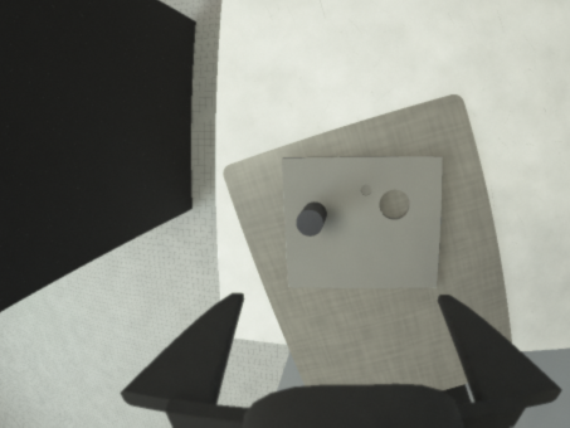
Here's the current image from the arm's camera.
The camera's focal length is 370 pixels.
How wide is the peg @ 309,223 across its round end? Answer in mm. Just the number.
24

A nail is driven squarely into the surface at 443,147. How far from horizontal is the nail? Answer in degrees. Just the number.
90

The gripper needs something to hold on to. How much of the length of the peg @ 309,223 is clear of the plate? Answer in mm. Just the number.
37

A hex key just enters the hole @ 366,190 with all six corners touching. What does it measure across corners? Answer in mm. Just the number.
11

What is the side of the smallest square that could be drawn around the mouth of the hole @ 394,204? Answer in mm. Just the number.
30

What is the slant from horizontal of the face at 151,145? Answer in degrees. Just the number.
90

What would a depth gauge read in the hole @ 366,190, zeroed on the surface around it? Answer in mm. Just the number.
4

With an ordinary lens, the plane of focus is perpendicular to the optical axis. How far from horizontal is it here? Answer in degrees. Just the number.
17

